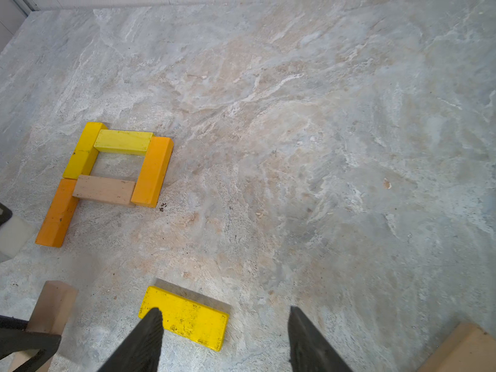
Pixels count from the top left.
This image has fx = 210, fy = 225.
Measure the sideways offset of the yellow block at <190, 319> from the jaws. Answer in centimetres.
Left: 3.3 centimetres.
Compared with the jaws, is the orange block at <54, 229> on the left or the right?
Left.
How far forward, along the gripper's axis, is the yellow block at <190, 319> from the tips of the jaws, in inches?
About 2.9 inches.
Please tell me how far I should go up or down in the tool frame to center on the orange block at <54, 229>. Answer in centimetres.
Down: 7.1 centimetres.
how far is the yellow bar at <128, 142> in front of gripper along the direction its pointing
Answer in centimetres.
About 24.2 centimetres.
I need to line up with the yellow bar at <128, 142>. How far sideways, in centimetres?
Left: 13.9 centimetres.
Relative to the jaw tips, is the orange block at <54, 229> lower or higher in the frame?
Higher.
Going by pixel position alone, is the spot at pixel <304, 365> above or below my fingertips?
Below.
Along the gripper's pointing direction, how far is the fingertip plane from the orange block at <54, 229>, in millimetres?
About 166 millimetres.
